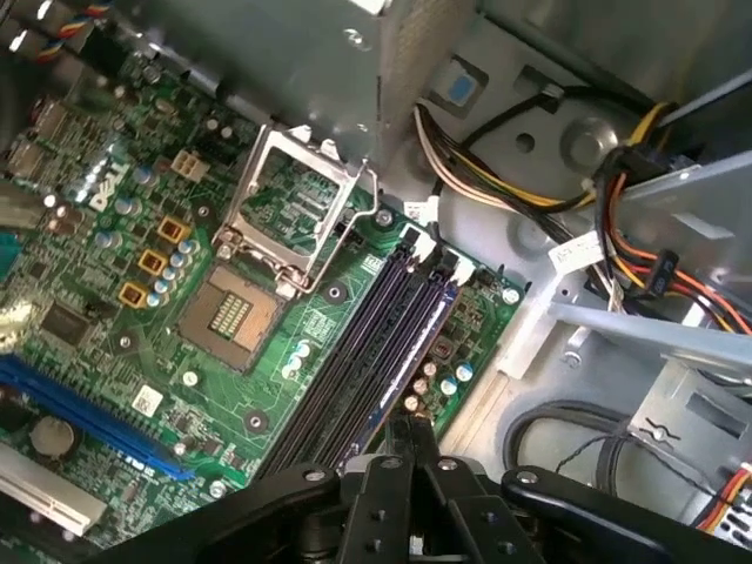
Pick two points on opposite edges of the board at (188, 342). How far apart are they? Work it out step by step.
Physical size ≈ 15.7 cm
Edge pixels: (20, 239), (293, 407)
Apparent size = √((293 − 20)² + (407 − 239)²) = 321 px
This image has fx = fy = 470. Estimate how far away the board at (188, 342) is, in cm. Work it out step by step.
Distance from the camera = focal length × physical size ÷ apparent size = 470 × 15.7 ÷ 321 = 23.0 cm
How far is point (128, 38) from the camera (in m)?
0.215
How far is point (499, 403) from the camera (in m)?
0.242
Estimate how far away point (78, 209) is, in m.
0.223
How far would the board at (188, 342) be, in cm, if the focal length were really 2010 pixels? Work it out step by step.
Distance from the camera = focal length × physical size ÷ apparent size = 2010 × 15.7 ÷ 321 = 98.3 cm
